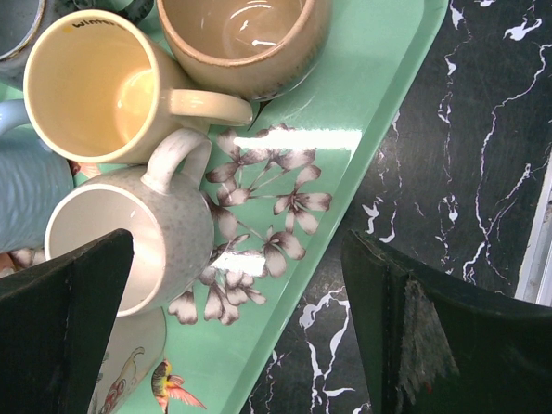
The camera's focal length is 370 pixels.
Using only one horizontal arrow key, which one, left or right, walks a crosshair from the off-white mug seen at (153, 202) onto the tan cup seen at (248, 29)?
right
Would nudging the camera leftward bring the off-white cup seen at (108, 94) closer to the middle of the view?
yes
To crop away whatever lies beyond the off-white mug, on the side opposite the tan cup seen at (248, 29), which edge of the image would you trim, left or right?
left
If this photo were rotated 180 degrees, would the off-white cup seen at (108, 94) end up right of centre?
yes
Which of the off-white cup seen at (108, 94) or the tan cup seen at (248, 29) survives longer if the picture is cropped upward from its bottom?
the tan cup
